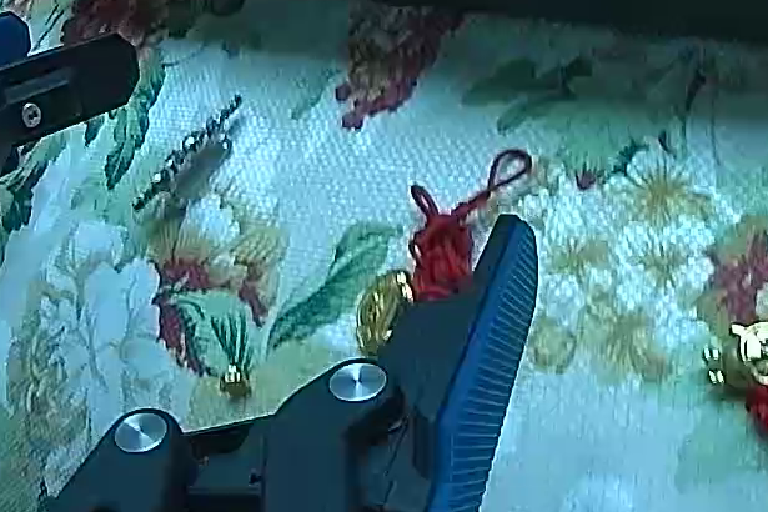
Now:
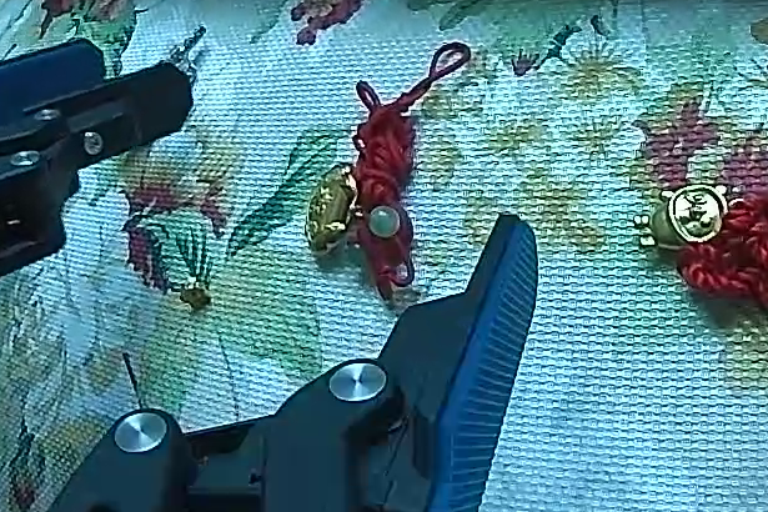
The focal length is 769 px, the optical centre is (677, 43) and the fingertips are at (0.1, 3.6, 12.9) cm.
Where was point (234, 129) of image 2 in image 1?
[274, 212]
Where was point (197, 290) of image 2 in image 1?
[236, 380]
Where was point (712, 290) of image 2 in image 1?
out of view
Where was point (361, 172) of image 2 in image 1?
[419, 285]
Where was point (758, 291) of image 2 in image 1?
out of view
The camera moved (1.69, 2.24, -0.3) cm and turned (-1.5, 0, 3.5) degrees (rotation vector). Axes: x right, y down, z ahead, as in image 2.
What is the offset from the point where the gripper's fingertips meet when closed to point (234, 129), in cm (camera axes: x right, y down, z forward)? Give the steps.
Match in image 1: (274, 212)
Lens distortion: too large to triangulate
Depth ≈ 18.0 cm
Right of the camera ≈ -11.9 cm
Down from the camera ≈ 2.3 cm
Offset = (right, down, depth) - fingertips = (-11.9, 2.3, 18.0) - (0.1, 3.6, 12.9) = (-12.0, -1.3, 5.1) cm
Between the fingers? no
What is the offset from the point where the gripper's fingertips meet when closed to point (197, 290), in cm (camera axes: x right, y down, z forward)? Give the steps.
Match in image 1: (236, 380)
Lens distortion: too large to triangulate
Depth ≈ 15.1 cm
Right of the camera ≈ -11.5 cm
Down from the camera ≈ 5.9 cm
Offset = (right, down, depth) - fingertips = (-11.5, 5.9, 15.1) - (0.1, 3.6, 12.9) = (-11.6, 2.3, 2.2) cm
Between the fingers? no
